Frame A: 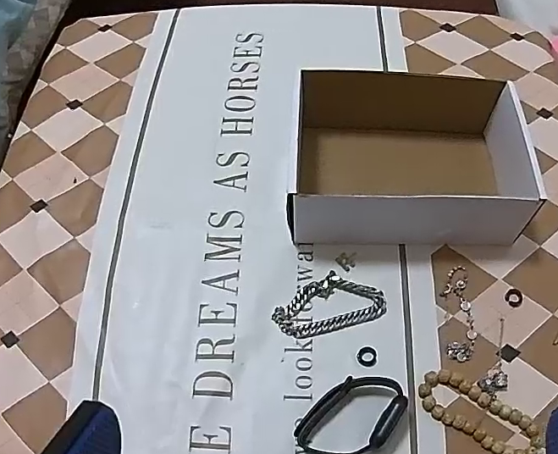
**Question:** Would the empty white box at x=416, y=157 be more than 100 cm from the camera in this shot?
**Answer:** No.

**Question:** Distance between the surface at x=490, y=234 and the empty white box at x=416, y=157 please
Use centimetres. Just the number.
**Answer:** 9.7

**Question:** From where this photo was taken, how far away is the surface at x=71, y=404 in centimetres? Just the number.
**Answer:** 34.3

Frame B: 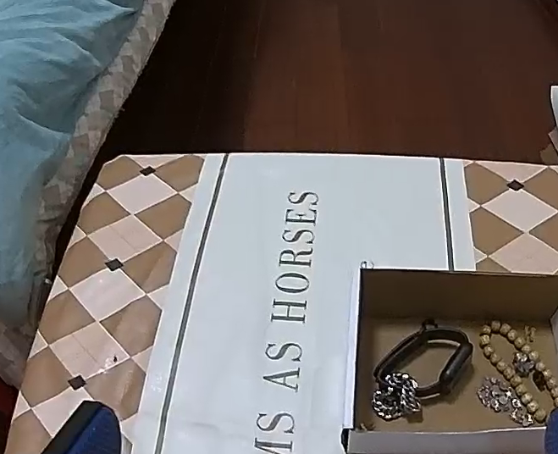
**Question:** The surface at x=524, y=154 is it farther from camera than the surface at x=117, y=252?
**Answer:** Yes.

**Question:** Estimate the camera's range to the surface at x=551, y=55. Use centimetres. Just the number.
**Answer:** 139.0

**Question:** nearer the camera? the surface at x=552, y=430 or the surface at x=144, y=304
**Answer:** surface at x=552, y=430

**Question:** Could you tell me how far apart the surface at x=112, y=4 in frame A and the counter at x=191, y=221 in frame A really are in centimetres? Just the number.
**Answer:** 112.3

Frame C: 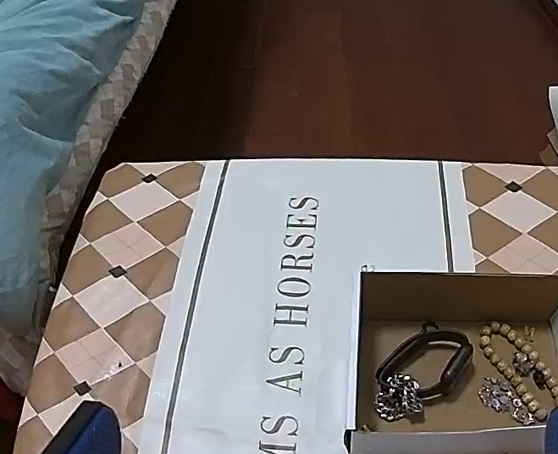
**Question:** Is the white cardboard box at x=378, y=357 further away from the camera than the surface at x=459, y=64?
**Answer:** No.

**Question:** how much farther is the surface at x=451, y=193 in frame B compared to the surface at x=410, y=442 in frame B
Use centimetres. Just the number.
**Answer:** 18.3

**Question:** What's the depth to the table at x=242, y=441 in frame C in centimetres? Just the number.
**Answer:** 37.1

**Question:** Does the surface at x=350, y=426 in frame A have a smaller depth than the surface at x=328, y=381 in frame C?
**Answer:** Yes.

